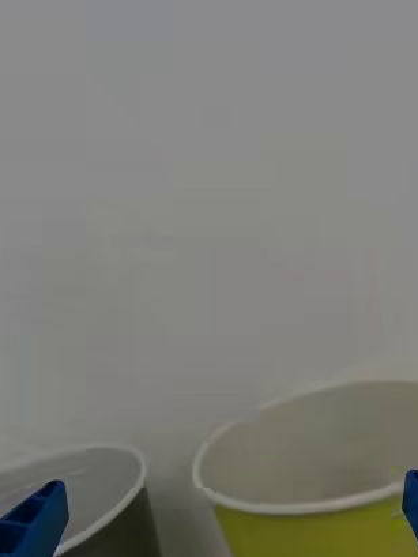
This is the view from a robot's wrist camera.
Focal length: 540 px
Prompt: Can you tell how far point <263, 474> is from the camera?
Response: 0.444 meters

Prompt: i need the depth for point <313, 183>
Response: 0.450 meters

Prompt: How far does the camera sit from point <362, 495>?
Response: 0.277 meters

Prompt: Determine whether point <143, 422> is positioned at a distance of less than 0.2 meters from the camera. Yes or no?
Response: no

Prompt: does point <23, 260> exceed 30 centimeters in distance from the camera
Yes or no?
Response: yes

